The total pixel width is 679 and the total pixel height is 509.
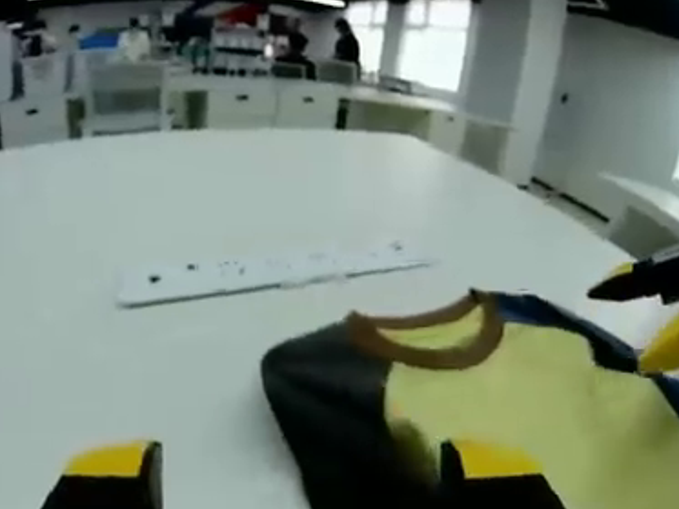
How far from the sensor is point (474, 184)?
0.68 meters

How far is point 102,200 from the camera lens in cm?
39.4

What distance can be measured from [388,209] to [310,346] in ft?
0.98

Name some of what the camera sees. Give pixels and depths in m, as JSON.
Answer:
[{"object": "long white strip", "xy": [266, 269], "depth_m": 0.313}]

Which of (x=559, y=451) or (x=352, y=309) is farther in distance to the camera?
(x=352, y=309)

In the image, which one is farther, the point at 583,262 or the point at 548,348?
the point at 583,262

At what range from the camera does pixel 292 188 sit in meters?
0.50

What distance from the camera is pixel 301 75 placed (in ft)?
11.56

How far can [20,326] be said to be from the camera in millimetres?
196

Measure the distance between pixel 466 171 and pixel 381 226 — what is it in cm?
43.3

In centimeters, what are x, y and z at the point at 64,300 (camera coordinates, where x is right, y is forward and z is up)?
(-20.1, 23.0, -3.1)

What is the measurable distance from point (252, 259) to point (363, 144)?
0.57 m

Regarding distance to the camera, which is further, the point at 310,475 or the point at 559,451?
the point at 559,451

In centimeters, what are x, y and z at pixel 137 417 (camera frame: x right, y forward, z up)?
(-10.3, 16.6, -8.3)

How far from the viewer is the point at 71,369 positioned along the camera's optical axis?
179 millimetres

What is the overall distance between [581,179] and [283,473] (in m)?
4.84

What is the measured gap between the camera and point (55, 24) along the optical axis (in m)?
3.75

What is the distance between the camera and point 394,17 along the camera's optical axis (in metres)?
5.10
